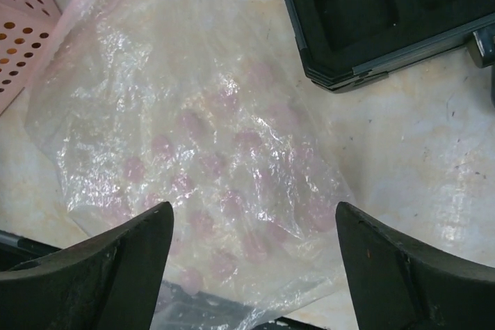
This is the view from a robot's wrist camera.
how far do the fingers have to go forward to get to the pink basket at (11,22)
Roughly is fine. Reply in plain English.
=> 19 cm or so.
What's the left-right separation from the fingertips to the pink basket at (11,22)? Roughly is fine. Reply in plain English.
=> Roughly 22 cm left.
